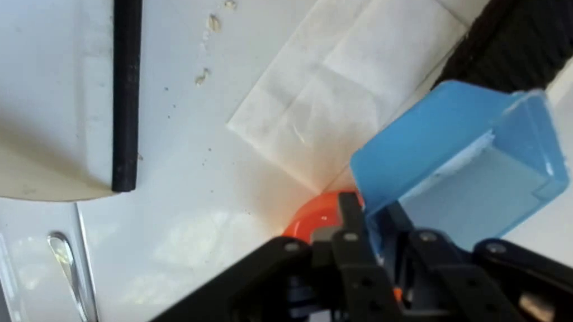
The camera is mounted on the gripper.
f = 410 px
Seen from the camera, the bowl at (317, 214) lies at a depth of 12 inches.
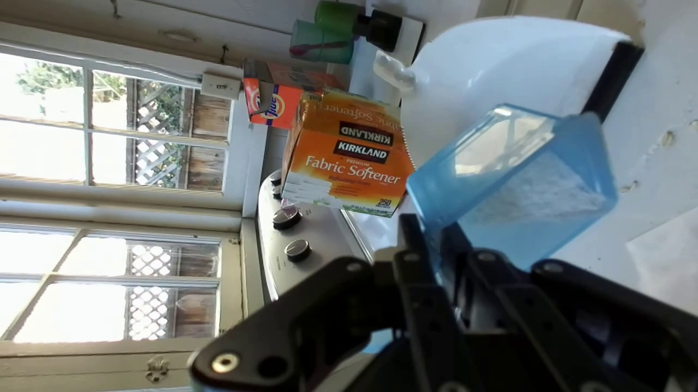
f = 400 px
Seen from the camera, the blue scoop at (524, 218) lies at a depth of 6 inches.
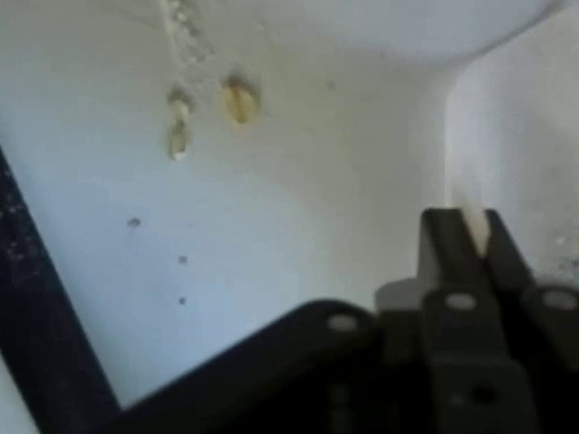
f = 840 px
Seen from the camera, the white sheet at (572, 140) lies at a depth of 7 inches.
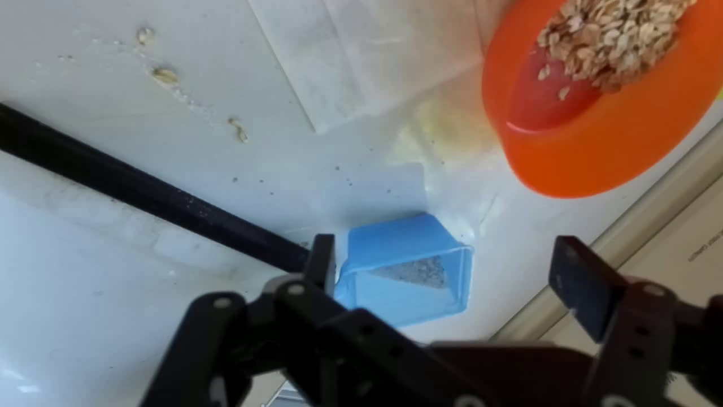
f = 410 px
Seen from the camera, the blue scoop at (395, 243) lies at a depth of 10 inches.
